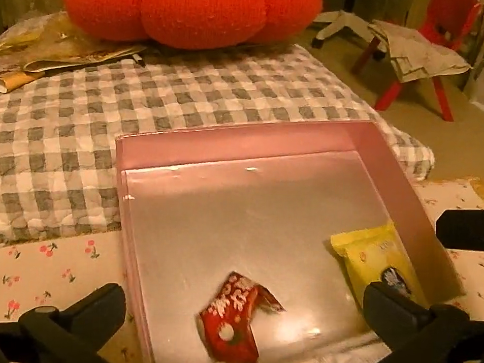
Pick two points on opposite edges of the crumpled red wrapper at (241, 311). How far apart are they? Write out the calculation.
Actual span ≈ 6.1 cm
Edges: (215, 361), (257, 282)
Span in the image = √((257 − 215)² + (361 − 282)²) = 89 px
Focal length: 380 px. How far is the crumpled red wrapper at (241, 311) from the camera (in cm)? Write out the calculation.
Depth = focal length × actual span / span in the image = 380 × 6.1 / 89 = 26.0 cm
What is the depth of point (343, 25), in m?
1.714
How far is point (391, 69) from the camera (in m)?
1.587
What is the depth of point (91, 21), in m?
0.385
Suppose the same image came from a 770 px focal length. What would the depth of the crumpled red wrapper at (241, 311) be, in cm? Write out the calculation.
Depth = focal length × actual span / span in the image = 770 × 6.1 / 89 = 52.8 cm
